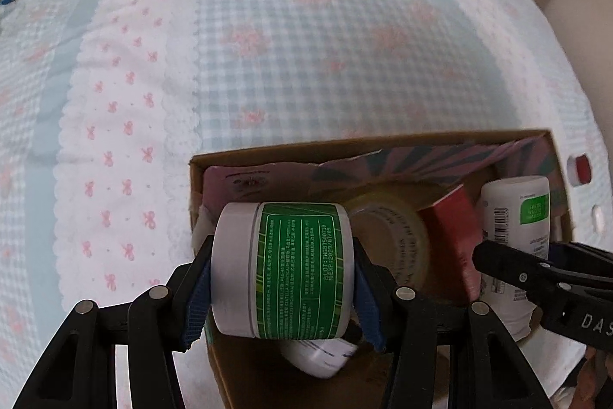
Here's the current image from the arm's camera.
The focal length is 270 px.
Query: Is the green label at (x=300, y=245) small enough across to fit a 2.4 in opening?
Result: Yes
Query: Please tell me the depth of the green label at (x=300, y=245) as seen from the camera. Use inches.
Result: 4.1 in
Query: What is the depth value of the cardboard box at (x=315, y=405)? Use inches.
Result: 5.4 in
